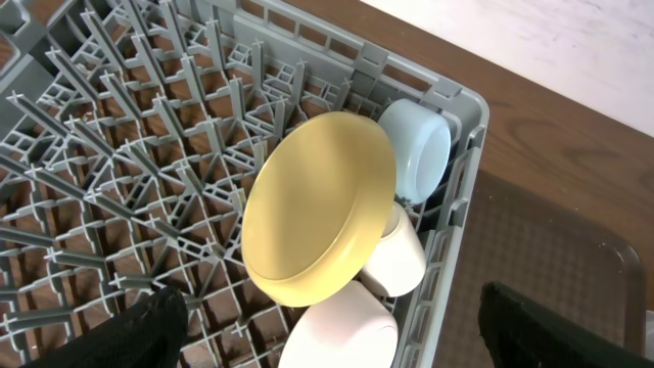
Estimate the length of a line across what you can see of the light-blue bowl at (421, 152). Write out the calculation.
Real size ≈ 10.6 cm
Edge pixels: (407, 99), (431, 194)
Apparent size = √((431 − 407)² + (194 − 99)²) = 98 px
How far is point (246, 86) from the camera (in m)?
0.422
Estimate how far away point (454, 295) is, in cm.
40.5
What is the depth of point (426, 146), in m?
0.339
